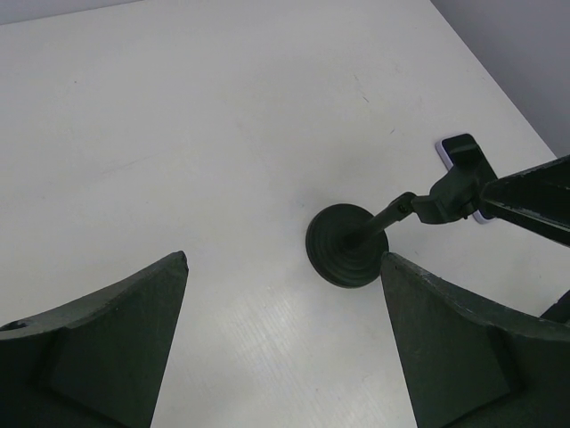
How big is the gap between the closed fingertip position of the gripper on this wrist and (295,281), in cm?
28.8

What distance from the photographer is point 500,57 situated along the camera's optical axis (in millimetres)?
683

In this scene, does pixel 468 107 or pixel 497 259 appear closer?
pixel 497 259

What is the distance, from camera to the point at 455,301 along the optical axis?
91 millimetres

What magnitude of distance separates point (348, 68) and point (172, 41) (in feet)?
0.92

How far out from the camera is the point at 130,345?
9.6cm

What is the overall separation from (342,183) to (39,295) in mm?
386

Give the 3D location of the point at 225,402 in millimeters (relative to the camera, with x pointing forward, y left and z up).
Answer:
(367, 65, -193)

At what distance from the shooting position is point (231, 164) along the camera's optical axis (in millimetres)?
467

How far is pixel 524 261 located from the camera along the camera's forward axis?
524 mm

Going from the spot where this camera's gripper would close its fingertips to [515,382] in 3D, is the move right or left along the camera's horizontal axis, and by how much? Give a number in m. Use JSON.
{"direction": "right", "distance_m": 0.043}

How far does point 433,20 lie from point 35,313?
31.62 inches

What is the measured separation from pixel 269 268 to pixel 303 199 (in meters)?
0.11

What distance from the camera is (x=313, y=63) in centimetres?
56.5

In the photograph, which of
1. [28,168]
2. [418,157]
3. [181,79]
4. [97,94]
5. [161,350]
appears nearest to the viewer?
[161,350]

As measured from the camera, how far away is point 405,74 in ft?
1.99

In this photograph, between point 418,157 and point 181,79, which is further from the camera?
point 418,157

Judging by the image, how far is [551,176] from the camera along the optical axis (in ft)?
0.73

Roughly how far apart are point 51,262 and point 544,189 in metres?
0.45

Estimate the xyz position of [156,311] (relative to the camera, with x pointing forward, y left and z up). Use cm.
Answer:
(11.4, 4.3, -3.0)

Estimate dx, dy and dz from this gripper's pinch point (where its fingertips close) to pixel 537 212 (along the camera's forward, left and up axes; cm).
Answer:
(7.4, -16.3, 2.2)

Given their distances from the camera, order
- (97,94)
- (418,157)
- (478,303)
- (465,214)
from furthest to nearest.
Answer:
(418,157), (97,94), (465,214), (478,303)

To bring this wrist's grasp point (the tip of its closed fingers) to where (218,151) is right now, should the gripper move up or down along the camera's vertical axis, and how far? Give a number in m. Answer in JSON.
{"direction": "up", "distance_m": 0.109}

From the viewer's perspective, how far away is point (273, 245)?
44.1cm

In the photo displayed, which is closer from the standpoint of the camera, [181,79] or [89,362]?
[89,362]

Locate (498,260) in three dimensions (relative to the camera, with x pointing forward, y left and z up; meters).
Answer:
(0.514, -0.313, -0.061)

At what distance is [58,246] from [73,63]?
25.5 centimetres
